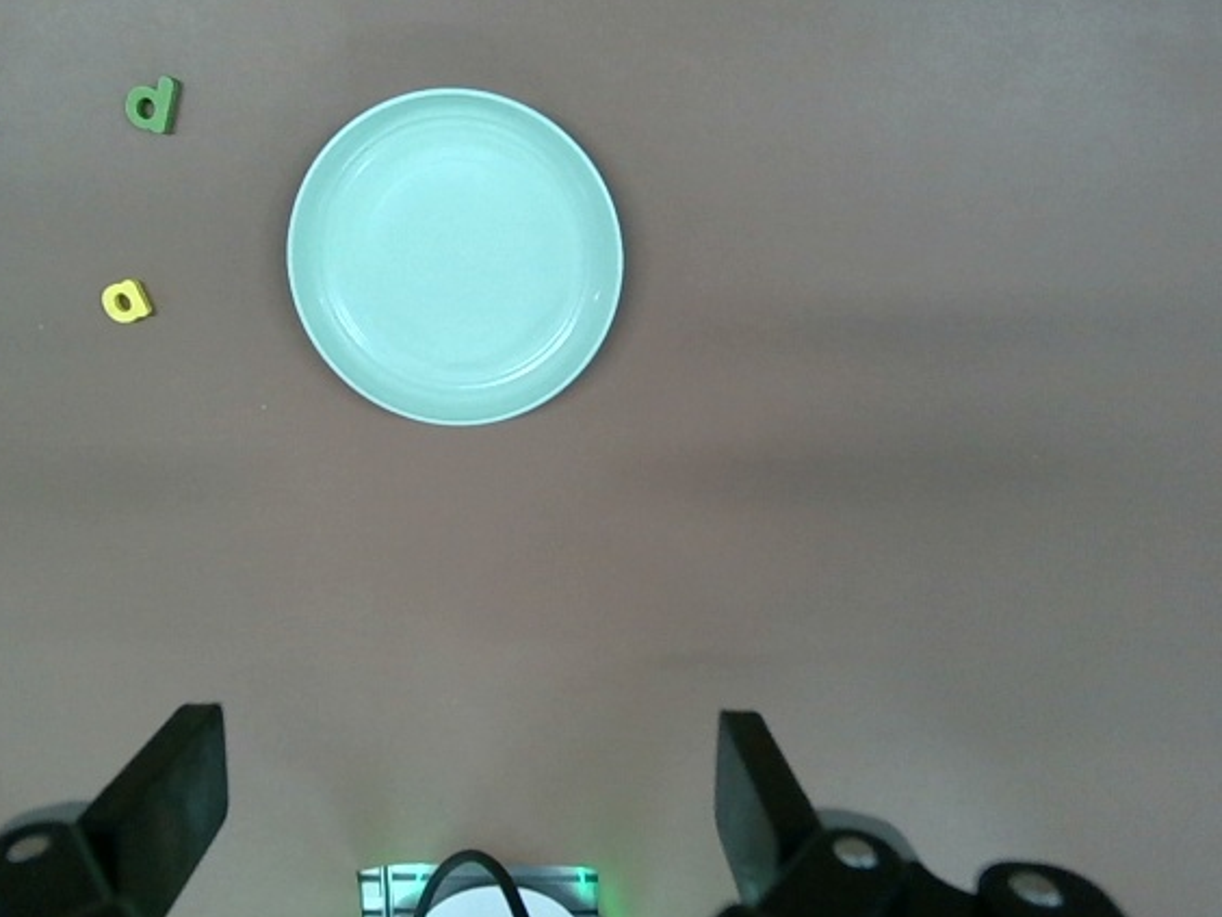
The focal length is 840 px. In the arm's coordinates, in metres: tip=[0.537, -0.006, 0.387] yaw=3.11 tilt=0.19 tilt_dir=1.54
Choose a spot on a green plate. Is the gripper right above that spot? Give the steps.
Green plate: at (458, 259)
Spot straight below the gripper: (510, 332)
Gap right in the picture ≈ -0.031 m
Gap up in the picture ≈ 0.047 m
Picture right, in the arm's axes = (cos(yaw), sin(yaw)) = (cos(3.11), sin(3.11)) = (-1.000, 0.032)
Picture up, in the arm's axes = (-sin(yaw), cos(yaw)) = (-0.032, -1.000)
Move = gap right * picture right + gap up * picture up = -0.031 * (-1.000, 0.032) + 0.047 * (-0.032, -1.000) = (0.029, -0.048) m
Goal = tip + move = (0.537, -0.006) + (0.029, -0.048) = (0.566, -0.054) m
Length of the move = sqrt(0.029^2 + (-0.048)^2) = 0.056 m
Lined up (within 0.02 m)? 0.056 >= 0.02, so no
